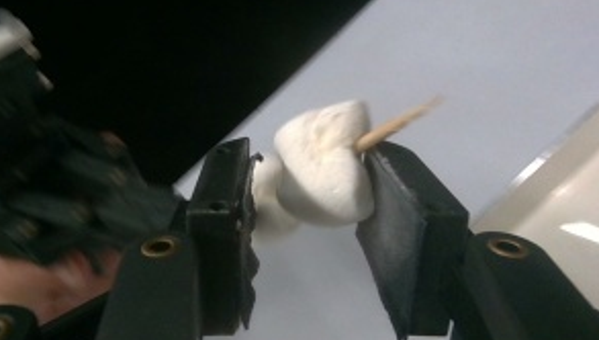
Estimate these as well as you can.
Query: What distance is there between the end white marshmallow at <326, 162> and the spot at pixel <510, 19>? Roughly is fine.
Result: 319mm
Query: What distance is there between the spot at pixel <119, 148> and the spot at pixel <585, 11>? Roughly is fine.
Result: 311mm
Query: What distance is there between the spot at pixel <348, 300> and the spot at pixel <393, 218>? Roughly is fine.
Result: 198mm
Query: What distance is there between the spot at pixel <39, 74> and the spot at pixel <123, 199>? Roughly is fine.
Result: 83mm
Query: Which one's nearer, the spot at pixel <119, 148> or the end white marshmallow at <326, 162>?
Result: The end white marshmallow at <326, 162>
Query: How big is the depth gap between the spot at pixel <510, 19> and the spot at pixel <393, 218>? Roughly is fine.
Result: 264mm
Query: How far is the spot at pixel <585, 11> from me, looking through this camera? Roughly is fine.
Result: 308mm
